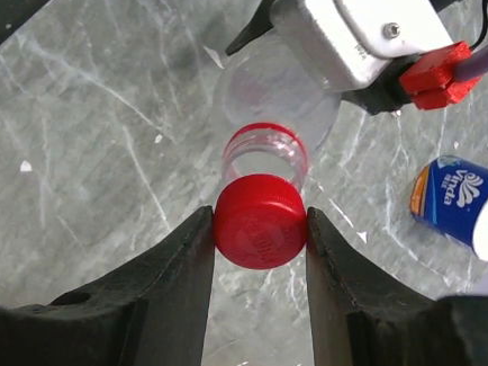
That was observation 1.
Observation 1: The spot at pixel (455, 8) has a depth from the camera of 484 mm.
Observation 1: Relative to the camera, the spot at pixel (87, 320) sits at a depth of 58 mm.
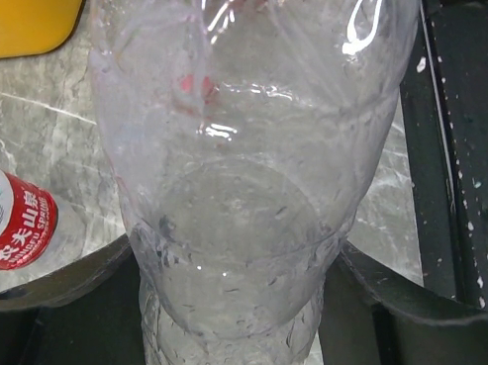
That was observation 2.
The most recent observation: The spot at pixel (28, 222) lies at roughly 254 mm from the camera.
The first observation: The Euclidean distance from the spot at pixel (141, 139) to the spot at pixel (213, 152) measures 69 mm.
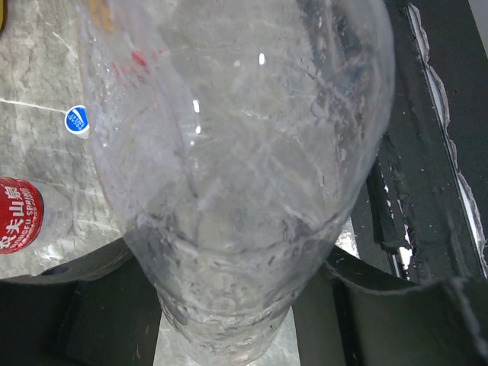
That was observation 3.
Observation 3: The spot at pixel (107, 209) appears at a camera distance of 290 mm.
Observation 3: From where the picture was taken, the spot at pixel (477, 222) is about 252 mm away.
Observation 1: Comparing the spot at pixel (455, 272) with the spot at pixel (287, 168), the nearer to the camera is the spot at pixel (287, 168).
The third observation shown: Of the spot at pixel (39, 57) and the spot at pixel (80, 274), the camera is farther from the spot at pixel (39, 57).
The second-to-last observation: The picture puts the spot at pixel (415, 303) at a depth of 72 mm.
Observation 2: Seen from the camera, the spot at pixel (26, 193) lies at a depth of 259 mm.
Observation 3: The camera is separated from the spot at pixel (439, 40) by 274 mm.
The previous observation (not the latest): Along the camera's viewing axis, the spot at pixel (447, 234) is 272 mm out.
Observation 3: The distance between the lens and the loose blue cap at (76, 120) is 288 mm.
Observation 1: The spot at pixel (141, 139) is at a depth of 389 mm.
